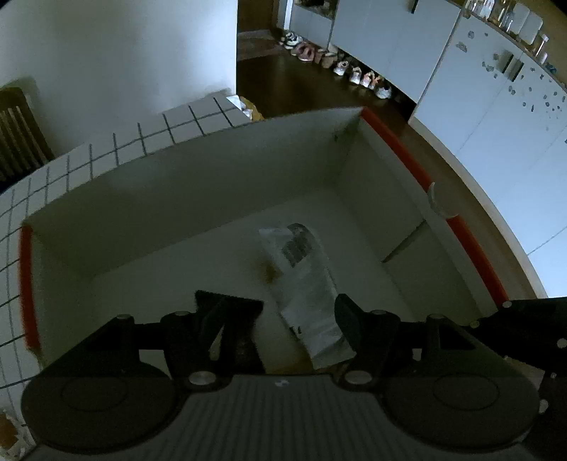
Operator: If I drew a straight line from the open cardboard box at (198, 187) to the white snack packet at (304, 287), how long would it be? Answer in a sentence.
Robot: In the real scene, the open cardboard box at (198, 187) and the white snack packet at (304, 287) are separated by 4.4 inches, point to point.
Operator: Which sits closer to the camera, the point at (489, 111) or the point at (289, 138), in this frame? Answer in a sentence.
Robot: Of the point at (489, 111) and the point at (289, 138), the camera is closer to the point at (289, 138).
Operator: The point at (269, 61) or the point at (297, 359), farther from camera? Answer in a sentence.
Robot: From the camera's viewpoint, the farther of the point at (269, 61) and the point at (297, 359) is the point at (269, 61).
Operator: Is distance camera to the white snack packet at (304, 287) smaller than 20 inches? Return a boolean.
Robot: true
